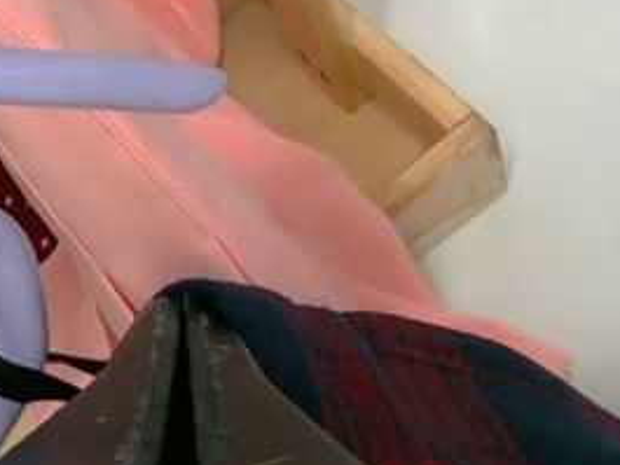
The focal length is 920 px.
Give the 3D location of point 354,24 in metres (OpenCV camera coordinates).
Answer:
(0.024, -0.116, 0.543)

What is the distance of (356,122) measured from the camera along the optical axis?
56.1 cm

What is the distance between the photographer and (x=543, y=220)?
1.753ft

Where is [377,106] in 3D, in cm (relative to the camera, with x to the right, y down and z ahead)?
(3.8, -7.2, 55.9)

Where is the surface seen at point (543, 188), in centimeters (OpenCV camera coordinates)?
(13.1, -2.2, 54.7)

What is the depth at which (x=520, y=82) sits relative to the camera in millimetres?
581

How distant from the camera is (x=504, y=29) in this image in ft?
1.954

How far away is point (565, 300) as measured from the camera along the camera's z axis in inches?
19.67

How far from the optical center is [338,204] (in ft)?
1.456

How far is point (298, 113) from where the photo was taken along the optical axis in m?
0.578

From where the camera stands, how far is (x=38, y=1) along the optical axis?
22.6 cm

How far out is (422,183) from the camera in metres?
0.476
